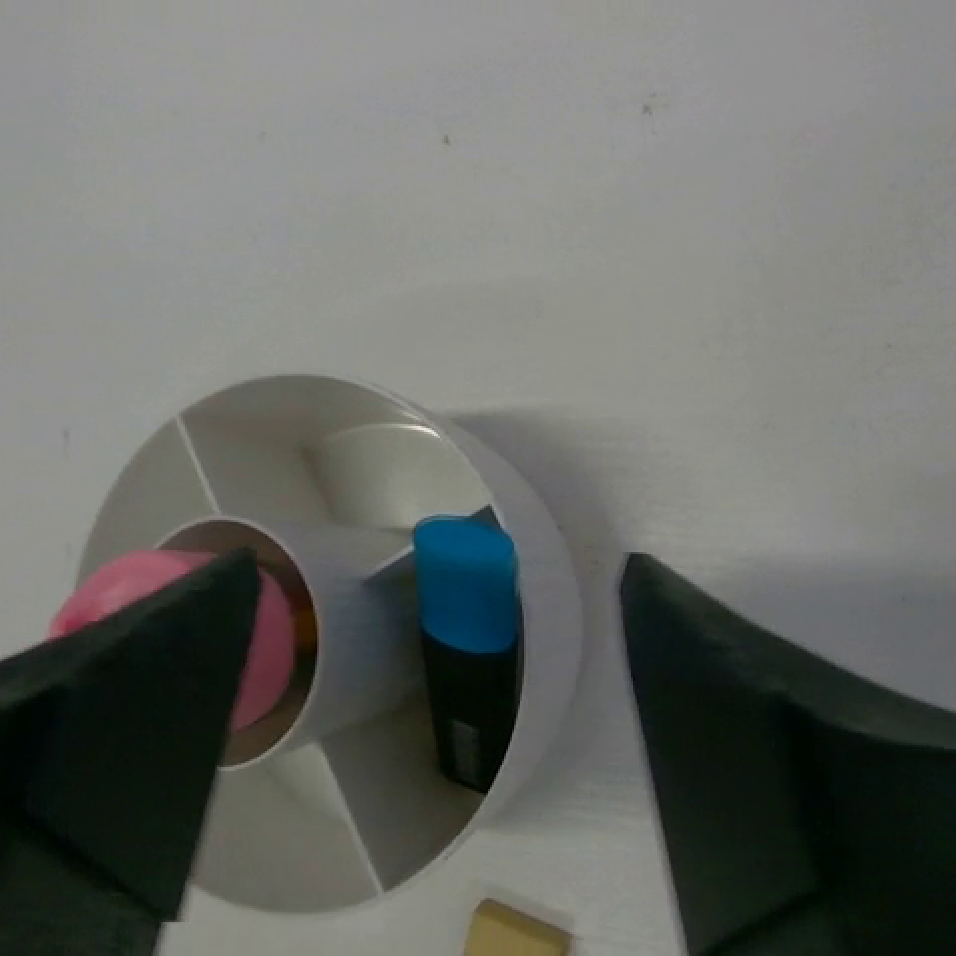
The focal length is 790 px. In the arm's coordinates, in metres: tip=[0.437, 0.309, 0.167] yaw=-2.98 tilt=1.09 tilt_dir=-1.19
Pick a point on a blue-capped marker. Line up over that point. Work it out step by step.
Blue-capped marker: pixel (469, 566)
Where the gripper would land: (514, 581)
Gap right in the image ≈ -0.010 m
Gap up in the image ≈ 0.004 m
Image right, in the arm's axes = (cos(yaw), sin(yaw)) = (cos(-2.98), sin(-2.98)) = (-0.987, -0.161)
Image up, in the arm's axes = (-sin(yaw), cos(yaw)) = (0.161, -0.987)
Move = gap right × image right + gap up × image up = -0.010 × (-0.987, -0.161) + 0.004 × (0.161, -0.987) = (0.011, -0.002) m
New position = tip + move = (0.437, 0.309) + (0.011, -0.002) = (0.448, 0.307) m
Distance to move = √(0.011² + (-0.002)²) = 0.011 m
Lined up already (within 0.02 m)? 0.011 < 0.02, so yes
